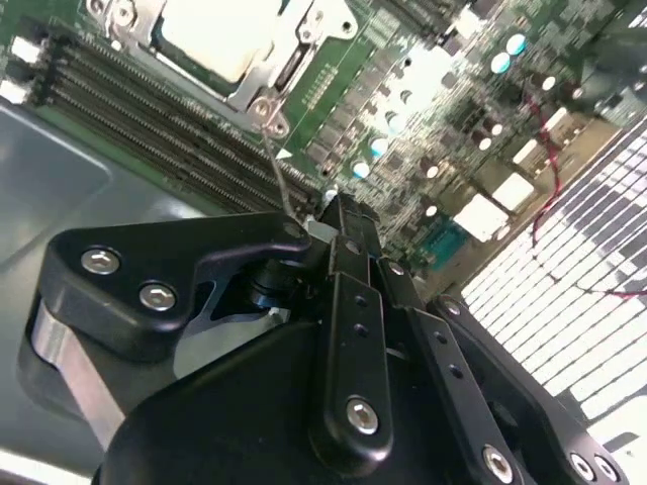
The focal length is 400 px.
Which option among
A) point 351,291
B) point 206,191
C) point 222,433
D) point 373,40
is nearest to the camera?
point 222,433

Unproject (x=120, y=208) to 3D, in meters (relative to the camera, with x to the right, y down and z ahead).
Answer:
(-0.098, -0.016, 0.196)

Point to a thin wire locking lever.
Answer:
(283, 190)

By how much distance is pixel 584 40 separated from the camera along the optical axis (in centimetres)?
18.2

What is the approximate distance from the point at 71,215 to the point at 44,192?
16mm

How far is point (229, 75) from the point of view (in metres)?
0.18

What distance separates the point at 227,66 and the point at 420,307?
13.8 cm

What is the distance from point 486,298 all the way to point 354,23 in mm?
138

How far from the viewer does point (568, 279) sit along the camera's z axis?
15.3 centimetres

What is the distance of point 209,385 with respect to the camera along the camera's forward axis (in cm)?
6.3

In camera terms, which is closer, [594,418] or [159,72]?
[594,418]

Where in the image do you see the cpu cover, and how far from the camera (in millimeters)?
[295, 60], 181 millimeters

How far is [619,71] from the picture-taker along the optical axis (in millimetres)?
175

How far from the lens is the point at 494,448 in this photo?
6.7 centimetres

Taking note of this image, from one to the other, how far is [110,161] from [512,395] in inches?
8.08

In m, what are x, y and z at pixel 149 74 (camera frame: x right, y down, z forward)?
(-0.081, -0.078, 0.186)

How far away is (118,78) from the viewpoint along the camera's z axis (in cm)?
18.6

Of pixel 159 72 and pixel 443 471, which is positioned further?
pixel 159 72

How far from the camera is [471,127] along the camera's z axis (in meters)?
0.20
